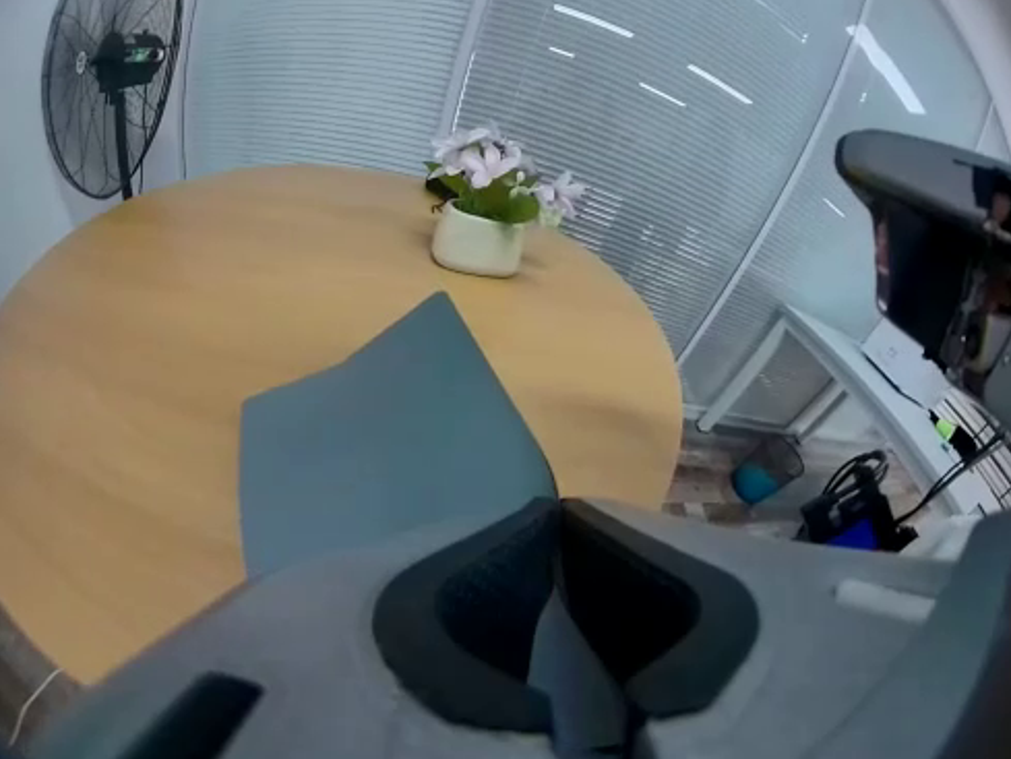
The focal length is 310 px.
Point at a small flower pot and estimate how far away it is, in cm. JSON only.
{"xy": [474, 245], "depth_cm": 38.4}
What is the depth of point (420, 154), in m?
0.79
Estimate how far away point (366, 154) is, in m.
0.77
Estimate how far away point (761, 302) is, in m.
1.15
